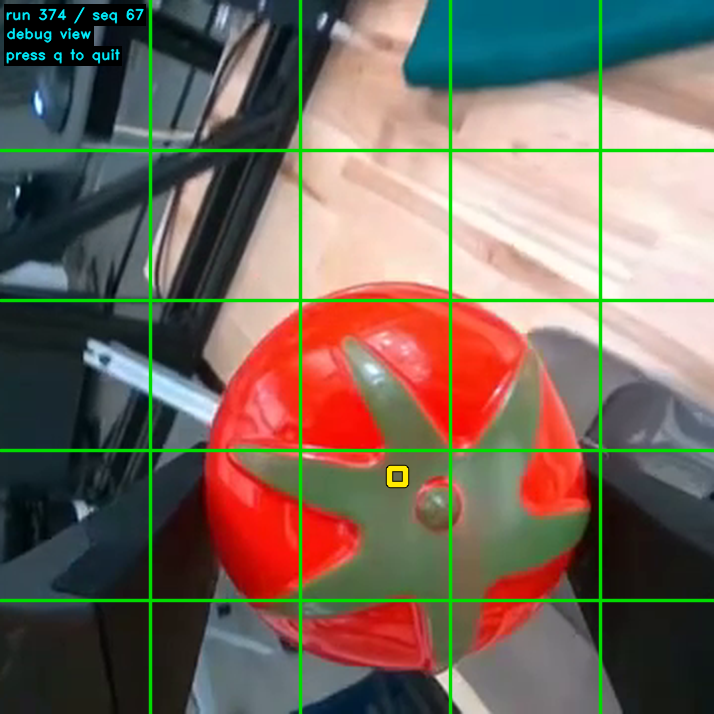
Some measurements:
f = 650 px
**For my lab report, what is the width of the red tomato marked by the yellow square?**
2.0 inches

